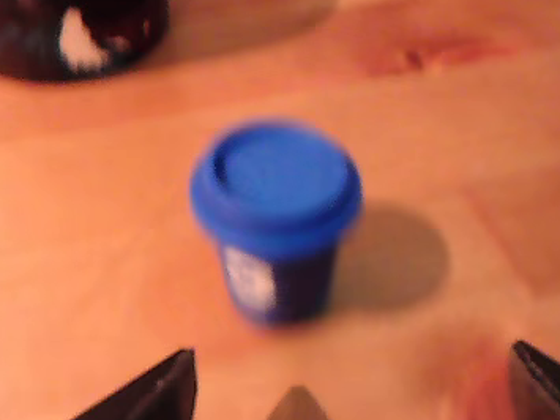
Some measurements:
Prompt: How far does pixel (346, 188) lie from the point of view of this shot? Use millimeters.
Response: 146mm.

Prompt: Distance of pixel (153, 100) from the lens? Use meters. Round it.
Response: 0.23m.

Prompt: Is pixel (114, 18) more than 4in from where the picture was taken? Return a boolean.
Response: True

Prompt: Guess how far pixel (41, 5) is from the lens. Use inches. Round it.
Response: 8in.

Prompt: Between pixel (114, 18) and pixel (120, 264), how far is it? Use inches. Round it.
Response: 3in.

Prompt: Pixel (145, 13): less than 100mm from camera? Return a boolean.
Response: False

